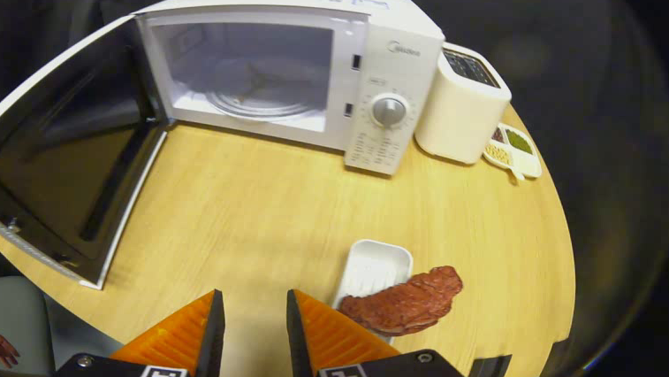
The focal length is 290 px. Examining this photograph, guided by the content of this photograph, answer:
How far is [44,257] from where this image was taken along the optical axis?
161 mm

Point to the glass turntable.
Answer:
[262, 98]

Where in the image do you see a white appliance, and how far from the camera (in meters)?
(460, 113), 0.402 meters

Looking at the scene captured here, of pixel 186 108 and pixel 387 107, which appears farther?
pixel 186 108

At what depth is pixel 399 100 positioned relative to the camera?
1.035ft

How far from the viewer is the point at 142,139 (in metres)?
0.36

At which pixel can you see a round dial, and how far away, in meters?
[391,111], 0.323 meters

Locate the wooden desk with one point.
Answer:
(244, 219)

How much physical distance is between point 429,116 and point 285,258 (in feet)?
1.06

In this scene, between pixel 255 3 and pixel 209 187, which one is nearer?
pixel 255 3

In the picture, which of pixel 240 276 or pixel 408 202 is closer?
pixel 240 276

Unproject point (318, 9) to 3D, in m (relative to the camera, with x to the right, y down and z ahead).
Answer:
(-0.002, -0.218, 0.256)

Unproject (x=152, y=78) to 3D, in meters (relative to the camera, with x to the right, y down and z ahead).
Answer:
(-0.273, -0.201, 0.355)

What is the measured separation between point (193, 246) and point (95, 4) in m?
1.08

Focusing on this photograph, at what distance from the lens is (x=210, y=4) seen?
25.0cm

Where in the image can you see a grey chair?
[11, 316]

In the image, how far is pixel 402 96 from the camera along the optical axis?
310 millimetres

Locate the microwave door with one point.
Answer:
(59,152)

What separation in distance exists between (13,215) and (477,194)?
1.929 feet

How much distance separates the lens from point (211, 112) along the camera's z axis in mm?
422

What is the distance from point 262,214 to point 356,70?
0.24 m

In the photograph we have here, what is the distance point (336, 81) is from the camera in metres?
0.34

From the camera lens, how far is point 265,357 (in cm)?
25.0
